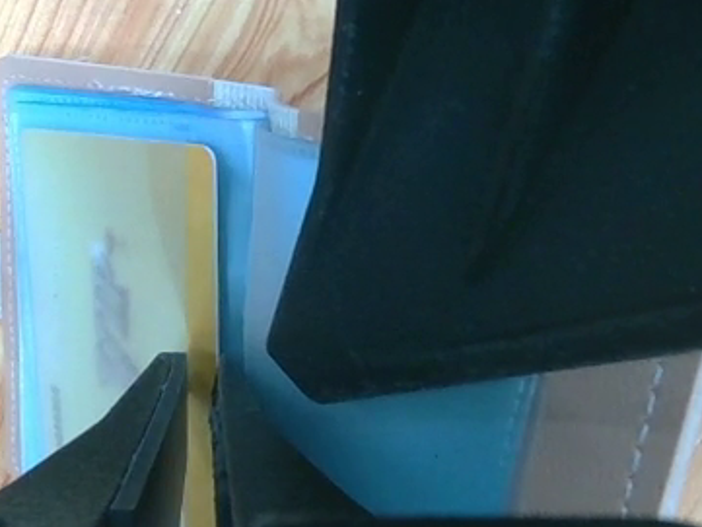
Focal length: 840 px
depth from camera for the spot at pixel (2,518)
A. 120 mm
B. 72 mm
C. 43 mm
B
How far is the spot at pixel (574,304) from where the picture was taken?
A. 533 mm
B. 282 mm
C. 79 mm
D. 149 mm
C
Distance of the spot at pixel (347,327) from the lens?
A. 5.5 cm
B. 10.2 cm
B
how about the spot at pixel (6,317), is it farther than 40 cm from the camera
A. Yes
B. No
B
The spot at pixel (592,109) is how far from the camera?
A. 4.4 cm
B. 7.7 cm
B
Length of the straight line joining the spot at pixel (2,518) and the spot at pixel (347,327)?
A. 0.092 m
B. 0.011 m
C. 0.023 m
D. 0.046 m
D
